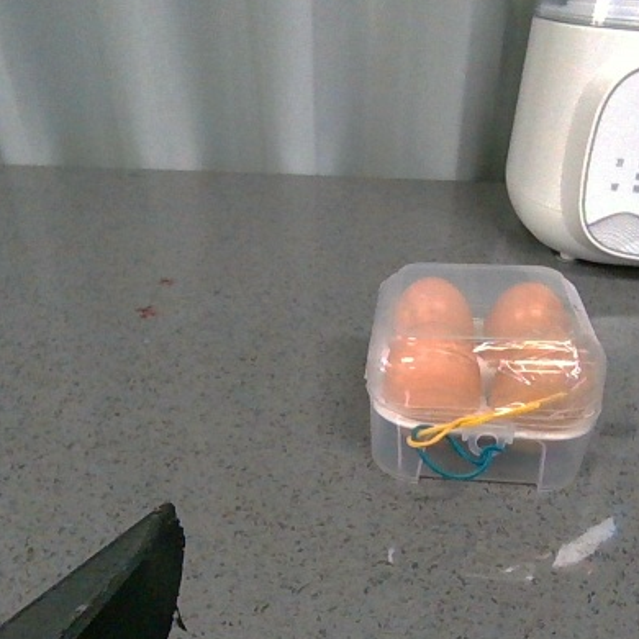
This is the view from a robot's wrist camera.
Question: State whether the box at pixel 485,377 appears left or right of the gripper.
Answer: right

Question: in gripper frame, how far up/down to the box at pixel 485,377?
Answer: down: 5.7 cm

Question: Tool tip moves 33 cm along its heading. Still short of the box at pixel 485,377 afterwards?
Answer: no

